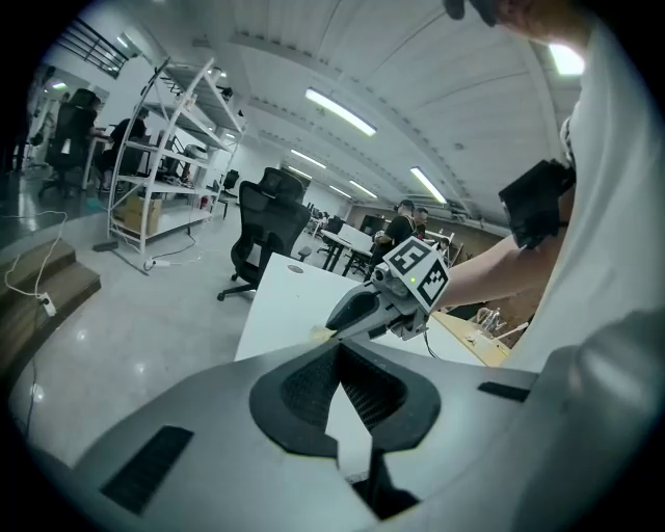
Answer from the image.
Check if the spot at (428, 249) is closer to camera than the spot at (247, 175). yes
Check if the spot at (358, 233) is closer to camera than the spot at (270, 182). no
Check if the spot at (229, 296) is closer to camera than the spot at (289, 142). yes
